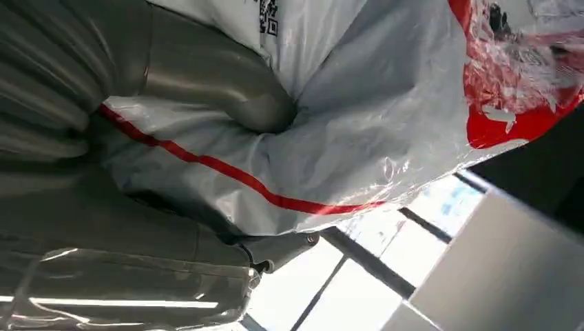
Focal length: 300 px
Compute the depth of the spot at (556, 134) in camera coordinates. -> 12.7 inches
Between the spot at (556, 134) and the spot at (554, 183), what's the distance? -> 2.1 inches
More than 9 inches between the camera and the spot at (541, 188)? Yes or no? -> Yes
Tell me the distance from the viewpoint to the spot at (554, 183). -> 12.7 inches
